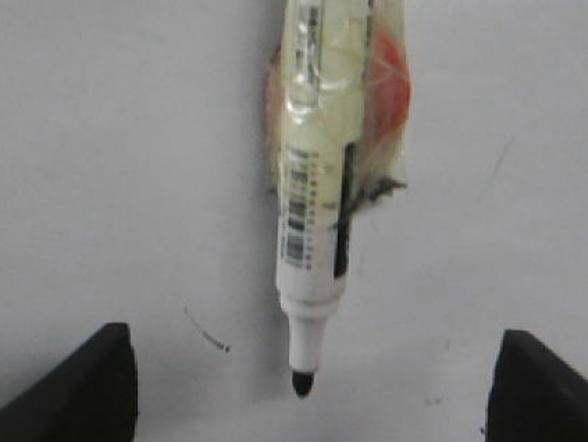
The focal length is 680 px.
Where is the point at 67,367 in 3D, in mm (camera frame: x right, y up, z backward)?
(-31, -20, -96)

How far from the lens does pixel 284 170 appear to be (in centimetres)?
13.2

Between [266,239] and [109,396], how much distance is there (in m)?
0.06

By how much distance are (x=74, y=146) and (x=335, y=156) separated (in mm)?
60

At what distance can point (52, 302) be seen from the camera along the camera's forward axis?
16.1 centimetres

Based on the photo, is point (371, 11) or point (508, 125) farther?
point (508, 125)

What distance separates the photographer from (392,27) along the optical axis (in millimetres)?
134

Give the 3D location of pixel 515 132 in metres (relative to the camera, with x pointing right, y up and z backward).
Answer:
(0.050, 0.020, -0.153)

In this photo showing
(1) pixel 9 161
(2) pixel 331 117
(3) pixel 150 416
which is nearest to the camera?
(2) pixel 331 117

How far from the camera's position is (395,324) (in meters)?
0.17

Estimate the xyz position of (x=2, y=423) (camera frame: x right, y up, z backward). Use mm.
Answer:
(-34, -23, -82)

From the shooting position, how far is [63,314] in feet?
0.53

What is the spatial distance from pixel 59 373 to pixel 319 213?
0.184ft

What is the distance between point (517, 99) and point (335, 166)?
0.05 meters

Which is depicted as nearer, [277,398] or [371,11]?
[371,11]

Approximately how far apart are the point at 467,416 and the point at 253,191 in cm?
8.0

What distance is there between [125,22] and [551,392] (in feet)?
0.35

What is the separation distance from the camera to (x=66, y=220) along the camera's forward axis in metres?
0.15

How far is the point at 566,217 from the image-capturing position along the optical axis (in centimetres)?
16.0

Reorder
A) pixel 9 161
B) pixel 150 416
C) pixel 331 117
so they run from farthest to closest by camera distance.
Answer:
1. pixel 150 416
2. pixel 9 161
3. pixel 331 117

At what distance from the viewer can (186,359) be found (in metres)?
0.17

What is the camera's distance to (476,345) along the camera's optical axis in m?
0.17

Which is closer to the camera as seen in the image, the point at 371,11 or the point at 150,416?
the point at 371,11
